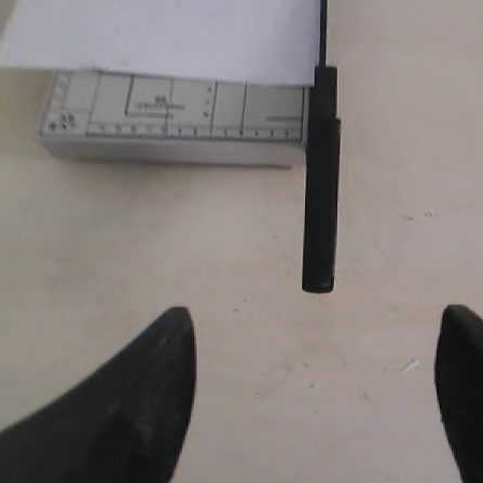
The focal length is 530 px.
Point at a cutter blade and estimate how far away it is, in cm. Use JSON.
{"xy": [320, 197], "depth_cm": 29.3}
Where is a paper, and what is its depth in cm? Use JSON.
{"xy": [159, 25], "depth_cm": 39.1}
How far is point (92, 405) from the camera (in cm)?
7.8
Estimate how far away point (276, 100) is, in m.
0.364
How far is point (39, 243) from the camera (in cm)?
36.1
